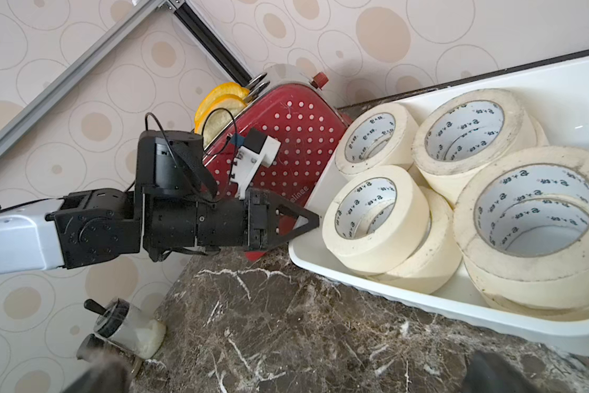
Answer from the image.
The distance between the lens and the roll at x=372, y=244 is 34.2cm.
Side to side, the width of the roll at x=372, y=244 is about 10.9cm.
